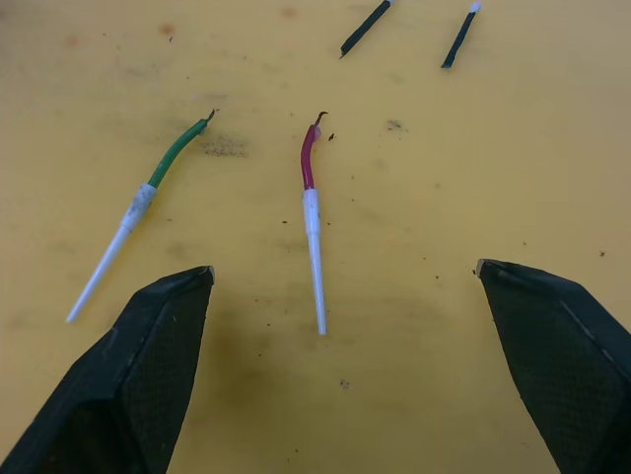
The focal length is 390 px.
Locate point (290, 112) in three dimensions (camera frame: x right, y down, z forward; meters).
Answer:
(-0.010, -0.046, 0.143)

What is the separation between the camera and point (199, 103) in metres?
0.142

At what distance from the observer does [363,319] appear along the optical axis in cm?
11.3

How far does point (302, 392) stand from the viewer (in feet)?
0.338

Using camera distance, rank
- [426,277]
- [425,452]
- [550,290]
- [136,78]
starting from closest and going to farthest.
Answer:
[550,290] < [425,452] < [426,277] < [136,78]

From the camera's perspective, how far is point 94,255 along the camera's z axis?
0.374 feet

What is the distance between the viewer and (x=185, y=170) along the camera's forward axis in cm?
12.9

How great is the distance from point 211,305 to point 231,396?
0.026 metres

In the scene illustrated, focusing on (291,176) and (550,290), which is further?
(291,176)

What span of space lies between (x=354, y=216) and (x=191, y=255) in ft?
0.174

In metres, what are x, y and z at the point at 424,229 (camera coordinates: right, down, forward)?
(0.036, -0.001, 0.127)

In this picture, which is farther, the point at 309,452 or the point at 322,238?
the point at 322,238

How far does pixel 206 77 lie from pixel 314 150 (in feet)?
0.173

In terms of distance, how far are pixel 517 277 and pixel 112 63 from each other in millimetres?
157

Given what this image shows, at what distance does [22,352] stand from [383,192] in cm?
11.6

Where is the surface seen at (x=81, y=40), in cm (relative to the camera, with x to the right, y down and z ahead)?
(-9.3, -7.6, 14.9)

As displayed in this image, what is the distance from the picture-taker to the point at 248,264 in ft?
0.384

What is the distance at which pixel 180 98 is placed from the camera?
142 mm

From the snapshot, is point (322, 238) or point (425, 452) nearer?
point (425, 452)

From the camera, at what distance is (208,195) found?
0.126 m

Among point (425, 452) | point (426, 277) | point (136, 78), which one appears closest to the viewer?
point (425, 452)

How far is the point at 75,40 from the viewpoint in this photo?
149 millimetres
